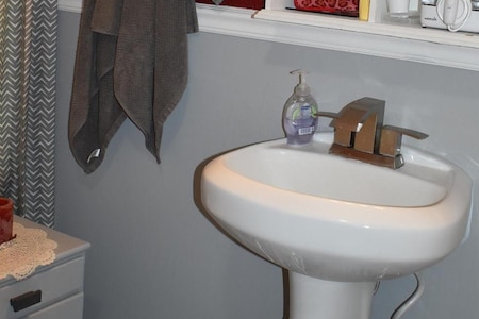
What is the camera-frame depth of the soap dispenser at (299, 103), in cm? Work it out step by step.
Edges: (304, 73), (294, 145)
Real size parallel to the image plane ≈ 17.5 cm
Apparent size = √((304 - 294)² + (145 - 73)²) = 73 px
Focal length ≈ 800 px
Depth = focal length × real size / apparent size = 800 × 17.5 / 73 = 191.8 cm
